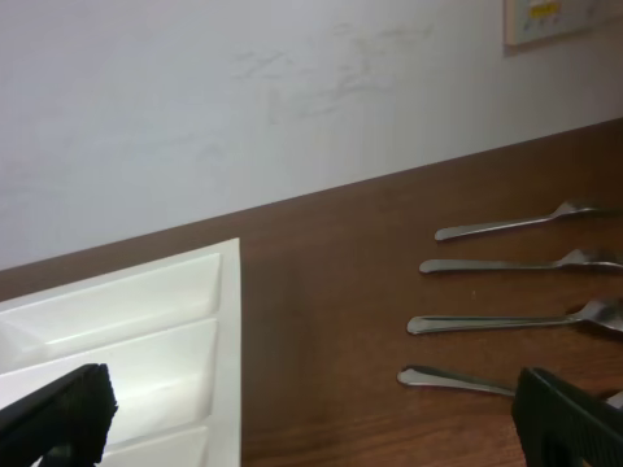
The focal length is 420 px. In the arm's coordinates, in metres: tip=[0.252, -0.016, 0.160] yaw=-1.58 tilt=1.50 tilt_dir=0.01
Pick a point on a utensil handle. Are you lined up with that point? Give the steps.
Utensil handle: pixel (418, 375)
Where the gripper would land if lowered vertically: below the image
Gap right in the image ≈ 0.041 m
Gap up in the image ≈ 0.145 m
Image right, in the arm's axes = (cos(yaw), sin(yaw)) = (cos(-1.58), sin(-1.58)) = (-0.009, -1.000)
Image up, in the arm's axes = (-sin(yaw), cos(yaw)) = (1.000, -0.009)
Move = gap right * image right + gap up * image up = 0.041 * (-0.009, -1.000) + 0.145 * (1.000, -0.009) = (0.145, -0.042) m
New position = tip + move = (0.252, -0.016) + (0.145, -0.042) = (0.397, -0.058) m
Distance to move = sqrt(0.145^2 + (-0.042)^2) = 0.151 m
Lined up (within 0.02 m)? 0.151 >= 0.02, so no
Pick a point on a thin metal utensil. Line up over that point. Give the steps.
Thin metal utensil: pixel (574, 208)
Where the gripper would land if lowered vertically: below the image
Gap right in the image ≈ 0.238 m
Gap up in the image ≈ 0.322 m
Image right, in the arm's axes = (cos(yaw), sin(yaw)) = (cos(-1.58), sin(-1.58)) = (-0.009, -1.000)
Image up, in the arm's axes = (-sin(yaw), cos(yaw)) = (1.000, -0.009)
Move = gap right * image right + gap up * image up = 0.238 * (-0.009, -1.000) + 0.322 * (1.000, -0.009) = (0.320, -0.241) m
New position = tip + move = (0.252, -0.016) + (0.320, -0.241) = (0.572, -0.257) m
Distance to move = sqrt(0.320^2 + (-0.241)^2) = 0.401 m
Lined up to begin with (within 0.02 m)? 0.401 >= 0.02, so no
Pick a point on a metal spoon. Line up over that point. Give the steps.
Metal spoon: pixel (622, 315)
Where the gripper would land if lowered vertically: below the image
Gap right in the image ≈ 0.188 m
Gap up in the image ≈ 0.163 m
Image right, in the arm's axes = (cos(yaw), sin(yaw)) = (cos(-1.58), sin(-1.58)) = (-0.009, -1.000)
Image up, in the arm's axes = (-sin(yaw), cos(yaw)) = (1.000, -0.009)
Move = gap right * image right + gap up * image up = 0.188 * (-0.009, -1.000) + 0.163 * (1.000, -0.009) = (0.161, -0.189) m
New position = tip + move = (0.252, -0.016) + (0.161, -0.189) = (0.413, -0.205) m
Distance to move = sqrt(0.161^2 + (-0.189)^2) = 0.248 m
Lined up to begin with (within 0.02 m)? 0.248 >= 0.02, so no
